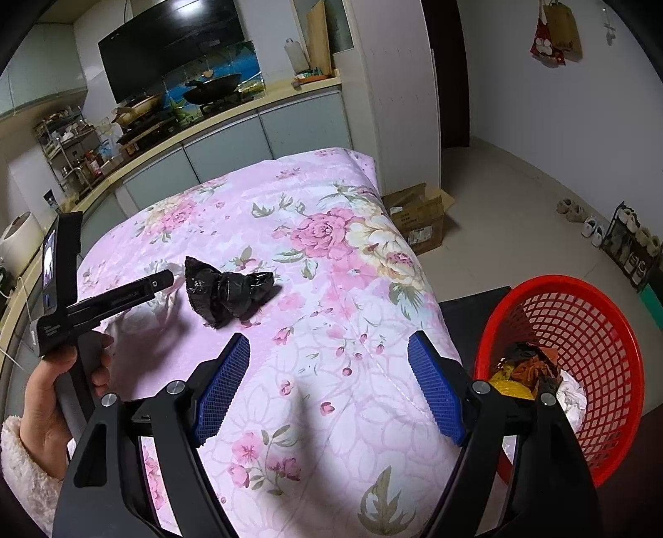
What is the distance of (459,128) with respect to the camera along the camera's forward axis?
5.984ft

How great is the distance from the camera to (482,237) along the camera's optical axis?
1.13 m

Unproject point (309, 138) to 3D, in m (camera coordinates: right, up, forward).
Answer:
(-0.100, 0.600, 1.069)

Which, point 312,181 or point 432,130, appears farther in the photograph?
point 432,130

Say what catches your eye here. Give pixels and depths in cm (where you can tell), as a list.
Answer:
- red basket [589,339]
- black plastic wad [225,289]: 19.3 cm

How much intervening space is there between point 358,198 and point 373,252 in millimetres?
100

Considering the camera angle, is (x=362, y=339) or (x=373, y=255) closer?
(x=362, y=339)

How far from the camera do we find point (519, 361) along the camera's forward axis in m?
0.23

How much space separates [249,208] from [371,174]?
0.23 metres

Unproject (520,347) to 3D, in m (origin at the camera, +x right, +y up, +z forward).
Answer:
(0.219, -0.090, 0.226)

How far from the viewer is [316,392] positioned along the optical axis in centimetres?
15.0

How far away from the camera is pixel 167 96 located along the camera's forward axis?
1056 millimetres

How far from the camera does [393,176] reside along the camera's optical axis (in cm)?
102.4

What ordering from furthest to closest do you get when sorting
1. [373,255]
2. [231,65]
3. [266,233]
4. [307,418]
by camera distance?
[231,65] → [266,233] → [373,255] → [307,418]

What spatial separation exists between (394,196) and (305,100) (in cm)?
58.6

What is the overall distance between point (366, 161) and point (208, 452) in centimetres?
49.5

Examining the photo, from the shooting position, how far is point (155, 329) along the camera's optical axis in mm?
216

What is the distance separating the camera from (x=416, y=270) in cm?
22.1
